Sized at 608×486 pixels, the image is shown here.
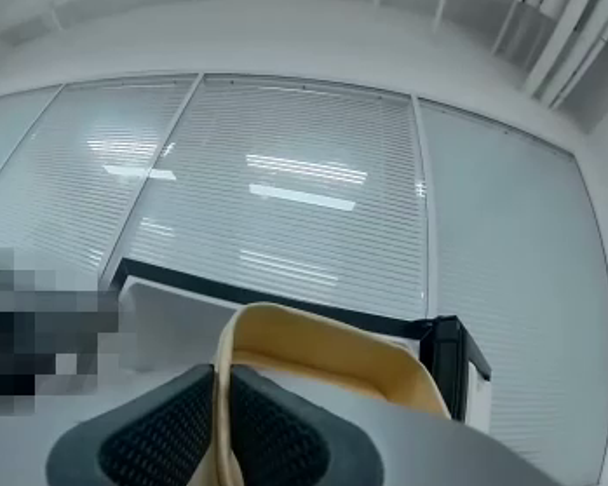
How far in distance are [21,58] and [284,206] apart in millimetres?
3353

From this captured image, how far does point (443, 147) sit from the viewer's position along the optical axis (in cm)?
108.9

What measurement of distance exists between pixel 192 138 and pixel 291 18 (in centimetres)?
120.3

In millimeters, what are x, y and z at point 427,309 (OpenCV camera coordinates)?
(384, 197, 811)

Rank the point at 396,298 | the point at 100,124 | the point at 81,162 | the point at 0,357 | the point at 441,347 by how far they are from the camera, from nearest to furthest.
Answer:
the point at 0,357
the point at 441,347
the point at 396,298
the point at 81,162
the point at 100,124

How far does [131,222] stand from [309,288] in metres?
0.679

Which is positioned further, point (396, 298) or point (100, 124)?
point (100, 124)

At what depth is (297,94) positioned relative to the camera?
1.167 metres

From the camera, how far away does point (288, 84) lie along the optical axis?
1190mm

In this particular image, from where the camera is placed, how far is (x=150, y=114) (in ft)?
3.490

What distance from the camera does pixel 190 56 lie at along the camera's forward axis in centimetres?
123.8

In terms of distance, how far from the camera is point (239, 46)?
1.291 m

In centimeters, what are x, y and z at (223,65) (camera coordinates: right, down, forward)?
(-37.3, -95.9, 120.5)

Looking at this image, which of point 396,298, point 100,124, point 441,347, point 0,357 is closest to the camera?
point 0,357

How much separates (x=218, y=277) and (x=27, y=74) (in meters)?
2.672

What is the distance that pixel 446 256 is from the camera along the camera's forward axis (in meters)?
0.890

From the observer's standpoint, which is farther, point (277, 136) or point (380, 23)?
point (380, 23)

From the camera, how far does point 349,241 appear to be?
2.893 ft

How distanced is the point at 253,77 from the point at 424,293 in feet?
3.935

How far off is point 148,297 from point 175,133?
38.67 inches

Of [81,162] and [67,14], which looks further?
[67,14]

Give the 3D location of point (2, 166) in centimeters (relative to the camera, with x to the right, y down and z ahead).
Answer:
(-171.3, -48.0, 85.1)

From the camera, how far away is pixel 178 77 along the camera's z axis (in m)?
1.175
